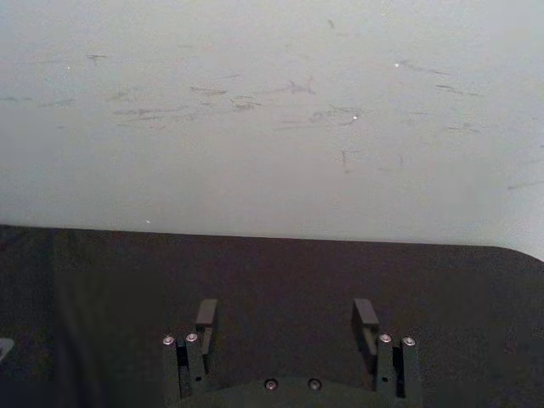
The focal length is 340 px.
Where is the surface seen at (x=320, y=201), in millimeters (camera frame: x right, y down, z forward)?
(61, -4, 409)

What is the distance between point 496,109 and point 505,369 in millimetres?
243

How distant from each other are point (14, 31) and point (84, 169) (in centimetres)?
16.0

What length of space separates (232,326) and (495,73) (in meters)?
0.348

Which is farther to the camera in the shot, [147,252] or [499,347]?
[147,252]

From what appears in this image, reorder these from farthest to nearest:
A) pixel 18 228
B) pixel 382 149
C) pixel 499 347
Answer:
1. pixel 18 228
2. pixel 382 149
3. pixel 499 347

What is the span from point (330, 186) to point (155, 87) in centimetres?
22.6

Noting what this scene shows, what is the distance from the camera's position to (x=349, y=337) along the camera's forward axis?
296 millimetres

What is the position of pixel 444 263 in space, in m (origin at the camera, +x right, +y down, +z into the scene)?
(0.197, 0.067, 0.377)

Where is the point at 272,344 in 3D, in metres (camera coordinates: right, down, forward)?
(0.002, 0.122, 0.290)

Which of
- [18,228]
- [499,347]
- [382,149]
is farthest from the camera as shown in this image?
[18,228]

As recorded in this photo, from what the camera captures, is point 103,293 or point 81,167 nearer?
point 103,293

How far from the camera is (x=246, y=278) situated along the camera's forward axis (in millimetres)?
361

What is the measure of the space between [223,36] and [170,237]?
24.8 centimetres

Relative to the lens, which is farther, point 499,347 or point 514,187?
point 514,187

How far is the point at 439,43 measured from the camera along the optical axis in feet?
1.032

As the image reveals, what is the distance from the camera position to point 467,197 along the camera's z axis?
38.6 centimetres

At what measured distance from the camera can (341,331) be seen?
301 mm

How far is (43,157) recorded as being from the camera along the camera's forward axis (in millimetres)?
422

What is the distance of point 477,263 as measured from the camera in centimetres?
37.5

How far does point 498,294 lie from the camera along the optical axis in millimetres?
335

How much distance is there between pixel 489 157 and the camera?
36.1cm

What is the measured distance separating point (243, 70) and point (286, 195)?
150 millimetres
